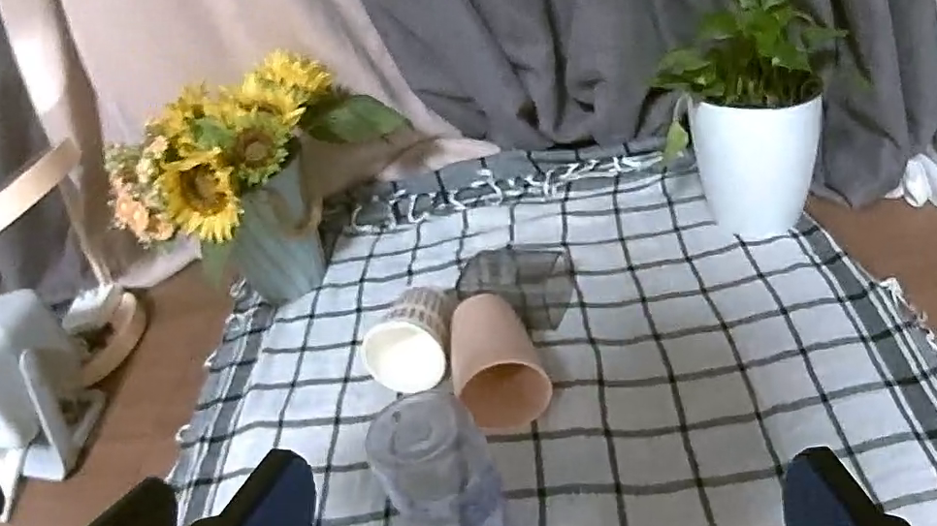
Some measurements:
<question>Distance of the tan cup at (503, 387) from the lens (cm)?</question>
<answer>Around 48.2 cm.</answer>
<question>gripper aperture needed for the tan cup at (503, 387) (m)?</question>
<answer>Around 0.068 m.</answer>
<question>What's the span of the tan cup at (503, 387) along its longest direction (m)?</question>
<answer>Around 0.119 m.</answer>
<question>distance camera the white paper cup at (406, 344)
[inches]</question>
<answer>Around 19.6 in.</answer>
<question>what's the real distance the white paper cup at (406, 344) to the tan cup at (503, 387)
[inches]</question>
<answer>Around 3.6 in.</answer>
